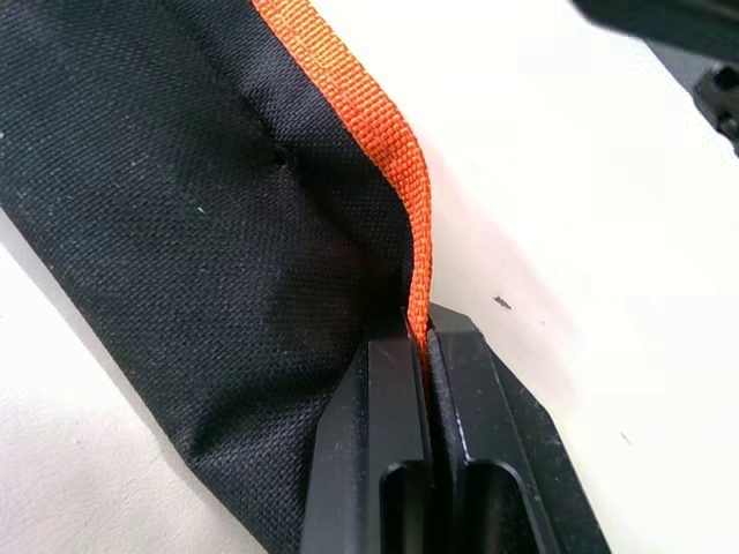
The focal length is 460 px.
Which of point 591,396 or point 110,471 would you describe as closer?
point 110,471

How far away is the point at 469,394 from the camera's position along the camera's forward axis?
64mm

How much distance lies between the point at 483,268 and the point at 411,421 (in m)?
0.08

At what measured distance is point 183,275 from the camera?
78 millimetres

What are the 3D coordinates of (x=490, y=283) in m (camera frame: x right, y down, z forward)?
(0.034, 0.003, 0.130)

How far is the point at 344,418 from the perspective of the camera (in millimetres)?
64

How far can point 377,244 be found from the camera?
0.09 metres

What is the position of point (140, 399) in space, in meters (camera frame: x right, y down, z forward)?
(-0.040, 0.022, 0.078)

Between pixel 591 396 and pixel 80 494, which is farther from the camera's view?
pixel 591 396

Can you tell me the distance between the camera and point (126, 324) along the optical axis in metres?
0.08

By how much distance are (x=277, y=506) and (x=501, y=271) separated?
9.0 centimetres

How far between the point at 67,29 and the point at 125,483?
8.1 cm

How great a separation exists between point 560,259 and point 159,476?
12.7 cm

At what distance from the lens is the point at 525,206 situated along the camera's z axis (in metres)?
0.15

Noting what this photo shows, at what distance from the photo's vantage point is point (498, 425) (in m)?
0.06

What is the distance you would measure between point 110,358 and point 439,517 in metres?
0.06

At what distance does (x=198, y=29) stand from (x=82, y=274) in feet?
0.18

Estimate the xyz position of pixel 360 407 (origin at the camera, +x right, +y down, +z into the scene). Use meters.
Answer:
(-0.001, 0.019, 0.065)

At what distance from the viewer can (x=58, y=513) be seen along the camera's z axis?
0.07 m

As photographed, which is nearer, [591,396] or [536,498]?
[536,498]

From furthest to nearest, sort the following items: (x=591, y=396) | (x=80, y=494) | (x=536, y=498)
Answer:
(x=591, y=396)
(x=80, y=494)
(x=536, y=498)

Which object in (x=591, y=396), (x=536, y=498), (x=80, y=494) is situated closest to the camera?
(x=536, y=498)

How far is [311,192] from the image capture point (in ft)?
0.31
